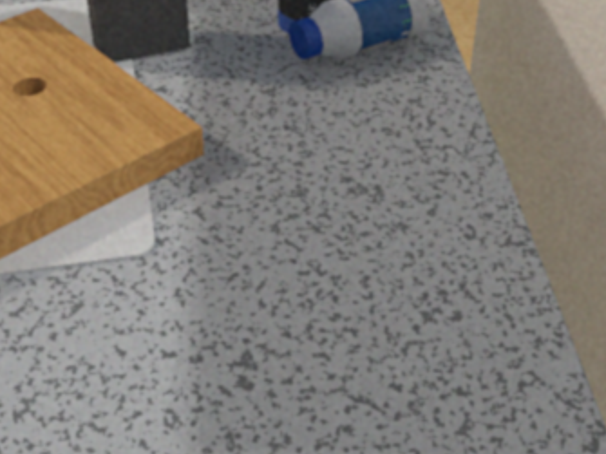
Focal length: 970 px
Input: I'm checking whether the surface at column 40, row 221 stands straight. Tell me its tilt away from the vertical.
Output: About 0 deg.
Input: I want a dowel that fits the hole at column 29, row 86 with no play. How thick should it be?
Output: About 2.4 centimetres.
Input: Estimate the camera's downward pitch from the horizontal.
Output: About 42 deg.
